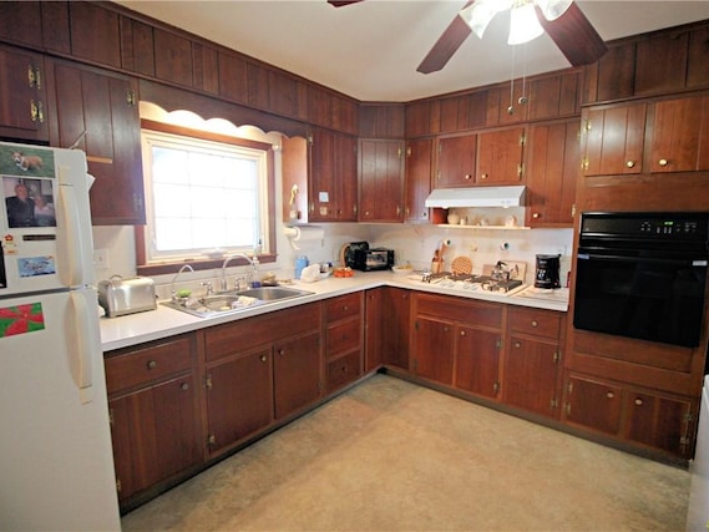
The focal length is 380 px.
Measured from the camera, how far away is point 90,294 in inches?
62.5

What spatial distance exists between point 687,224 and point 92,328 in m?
3.03

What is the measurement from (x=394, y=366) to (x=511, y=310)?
1257 millimetres

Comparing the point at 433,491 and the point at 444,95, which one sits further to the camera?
the point at 444,95

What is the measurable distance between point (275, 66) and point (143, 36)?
894 mm

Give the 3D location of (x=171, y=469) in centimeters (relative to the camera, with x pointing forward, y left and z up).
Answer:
(210, 98, -110)

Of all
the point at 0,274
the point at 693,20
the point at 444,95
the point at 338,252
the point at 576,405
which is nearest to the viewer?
the point at 0,274

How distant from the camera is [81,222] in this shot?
1.55 metres

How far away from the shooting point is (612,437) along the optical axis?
243 cm

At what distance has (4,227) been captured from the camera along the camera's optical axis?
1391 mm

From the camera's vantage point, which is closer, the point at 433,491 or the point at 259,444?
the point at 433,491

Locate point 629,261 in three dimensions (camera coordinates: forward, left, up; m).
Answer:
(2.25, -1.69, 0.03)

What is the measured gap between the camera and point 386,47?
2.40 metres

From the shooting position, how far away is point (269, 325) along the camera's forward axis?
254 centimetres

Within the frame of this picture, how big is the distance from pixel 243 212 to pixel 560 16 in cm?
248

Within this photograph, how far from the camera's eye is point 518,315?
8.98 ft

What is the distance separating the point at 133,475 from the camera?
1.96 meters

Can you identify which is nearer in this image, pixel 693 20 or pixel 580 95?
pixel 693 20

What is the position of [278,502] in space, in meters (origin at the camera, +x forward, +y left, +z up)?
(2.04, 0.40, -1.26)

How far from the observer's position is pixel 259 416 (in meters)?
2.54

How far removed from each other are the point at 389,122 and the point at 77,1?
237 centimetres

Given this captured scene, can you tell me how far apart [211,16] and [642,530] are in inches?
136

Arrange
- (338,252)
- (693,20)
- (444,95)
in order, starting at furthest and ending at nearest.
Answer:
(338,252)
(444,95)
(693,20)
